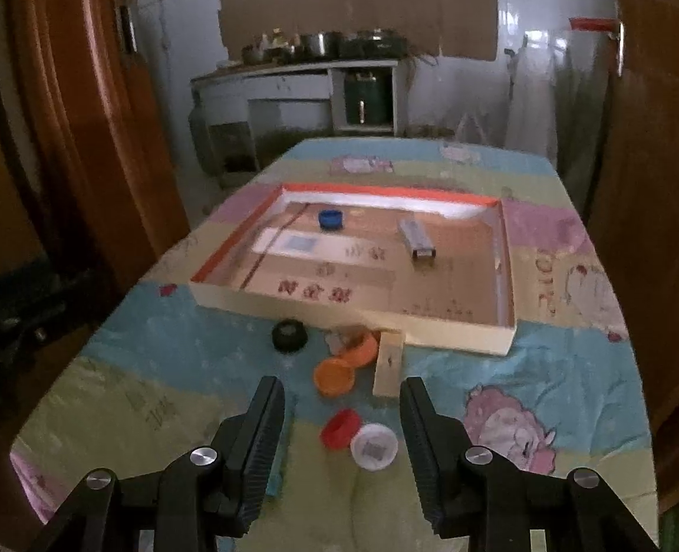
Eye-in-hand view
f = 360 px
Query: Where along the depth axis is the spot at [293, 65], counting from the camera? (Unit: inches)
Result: approx. 63.3 in
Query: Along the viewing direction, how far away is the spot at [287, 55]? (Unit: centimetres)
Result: approx. 163.5 cm
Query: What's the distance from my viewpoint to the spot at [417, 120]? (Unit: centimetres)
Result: approx. 203.6 cm
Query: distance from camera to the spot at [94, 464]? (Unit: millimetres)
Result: approx. 212 mm
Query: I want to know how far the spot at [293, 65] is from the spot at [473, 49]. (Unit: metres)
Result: approx. 1.039 m
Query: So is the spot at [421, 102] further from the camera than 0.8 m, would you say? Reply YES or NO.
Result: YES
